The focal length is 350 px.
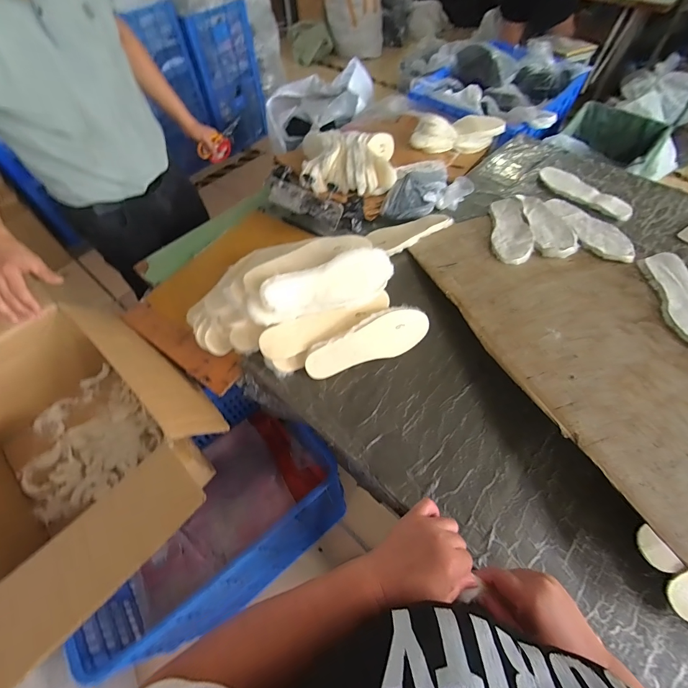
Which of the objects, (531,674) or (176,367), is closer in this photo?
(531,674)

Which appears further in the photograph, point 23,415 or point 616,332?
point 23,415

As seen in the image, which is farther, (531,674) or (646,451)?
(646,451)

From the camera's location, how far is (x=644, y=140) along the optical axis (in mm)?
1367

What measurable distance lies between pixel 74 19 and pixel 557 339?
1104 mm

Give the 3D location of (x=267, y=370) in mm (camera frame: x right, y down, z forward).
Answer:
(-155, 54, 704)

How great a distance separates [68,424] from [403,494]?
0.823 m

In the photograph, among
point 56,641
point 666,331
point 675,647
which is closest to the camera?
point 56,641

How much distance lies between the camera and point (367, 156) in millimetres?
917

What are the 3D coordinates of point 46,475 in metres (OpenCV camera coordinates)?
(-0.669, 0.296, 0.778)

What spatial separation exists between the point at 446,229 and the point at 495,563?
0.737m

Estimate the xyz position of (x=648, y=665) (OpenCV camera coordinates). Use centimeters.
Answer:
(40.2, 42.4, 45.7)

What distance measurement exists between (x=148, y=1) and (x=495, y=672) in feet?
9.336

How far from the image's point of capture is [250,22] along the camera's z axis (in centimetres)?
213.7

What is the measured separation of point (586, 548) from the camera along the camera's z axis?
0.538 meters

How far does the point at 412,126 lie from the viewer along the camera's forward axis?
122.3 cm

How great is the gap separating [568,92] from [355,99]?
2.720 feet

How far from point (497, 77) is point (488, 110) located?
12.4 cm

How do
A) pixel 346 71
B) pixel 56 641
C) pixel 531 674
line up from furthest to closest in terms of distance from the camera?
pixel 346 71, pixel 56 641, pixel 531 674

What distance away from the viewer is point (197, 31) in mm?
1932

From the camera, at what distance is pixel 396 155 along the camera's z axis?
1080mm

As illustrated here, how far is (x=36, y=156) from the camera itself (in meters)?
0.767

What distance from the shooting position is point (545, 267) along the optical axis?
0.805m
